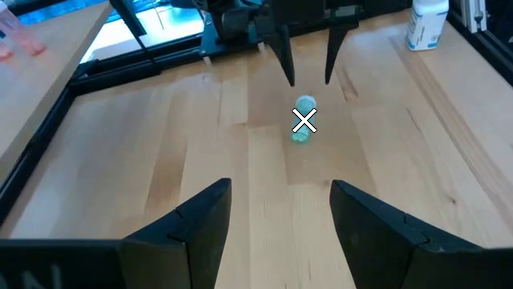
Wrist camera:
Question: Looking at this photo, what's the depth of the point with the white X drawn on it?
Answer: About 341 mm

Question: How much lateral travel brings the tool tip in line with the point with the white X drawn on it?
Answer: 48 mm to the right

